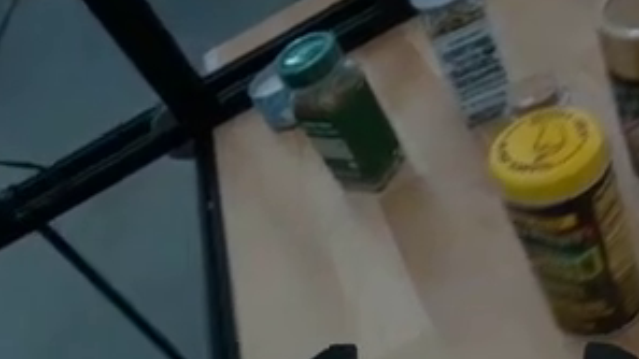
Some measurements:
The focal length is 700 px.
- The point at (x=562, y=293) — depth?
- Roughly 31.4 cm.
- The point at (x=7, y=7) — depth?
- Roughly 523.0 cm.
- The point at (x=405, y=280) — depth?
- Roughly 42.3 cm.
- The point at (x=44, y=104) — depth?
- Roughly 344.8 cm.
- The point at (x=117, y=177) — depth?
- Roughly 71.3 cm.
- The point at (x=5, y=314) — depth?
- Roughly 223.8 cm.
